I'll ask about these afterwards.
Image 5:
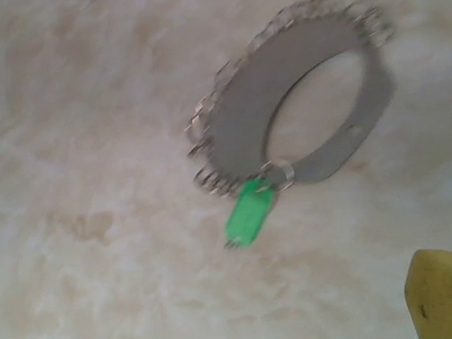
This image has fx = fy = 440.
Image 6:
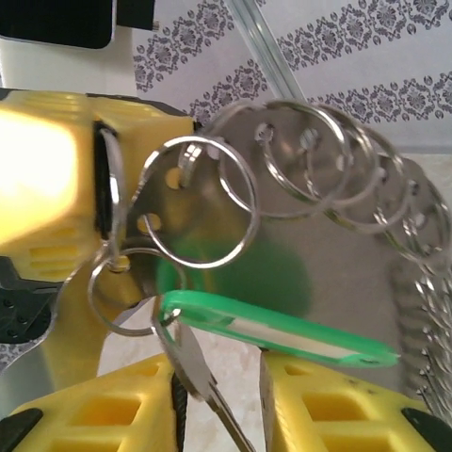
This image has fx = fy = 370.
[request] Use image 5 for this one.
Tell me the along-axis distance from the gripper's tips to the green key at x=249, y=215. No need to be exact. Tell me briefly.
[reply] 180 millimetres.
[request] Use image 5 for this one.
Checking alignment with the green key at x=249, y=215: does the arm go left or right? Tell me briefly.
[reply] Right, I think.
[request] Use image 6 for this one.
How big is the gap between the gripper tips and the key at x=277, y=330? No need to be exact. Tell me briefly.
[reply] The key at x=277, y=330 is 29 millimetres away.
